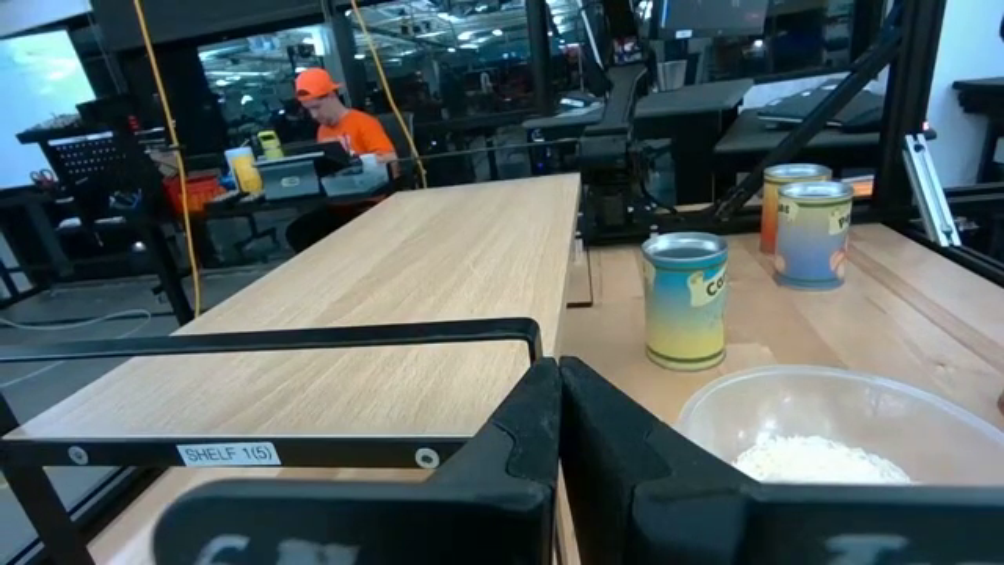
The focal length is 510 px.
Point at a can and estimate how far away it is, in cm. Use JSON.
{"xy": [684, 261], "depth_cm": 38.7}
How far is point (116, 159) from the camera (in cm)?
183.3
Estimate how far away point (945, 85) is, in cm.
299.7
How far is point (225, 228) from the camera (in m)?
3.487
